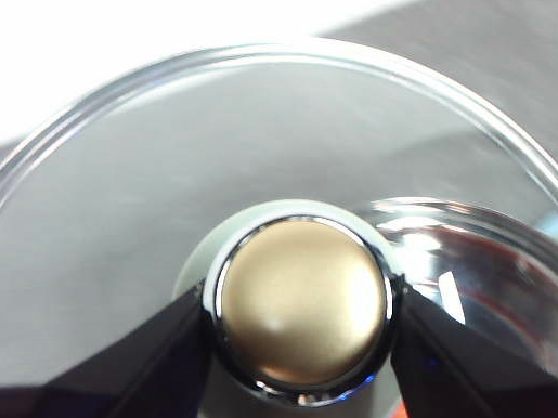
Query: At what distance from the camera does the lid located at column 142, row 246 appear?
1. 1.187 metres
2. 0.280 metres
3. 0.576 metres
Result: 3
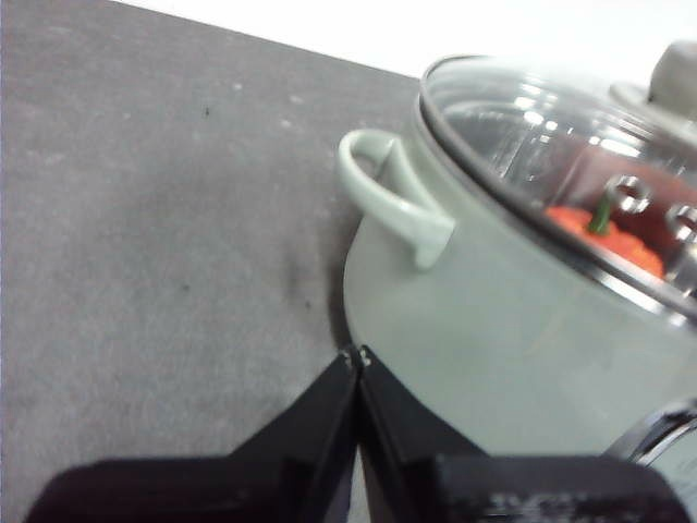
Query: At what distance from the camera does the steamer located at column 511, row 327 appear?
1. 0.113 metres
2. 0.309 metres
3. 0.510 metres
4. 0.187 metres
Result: 4
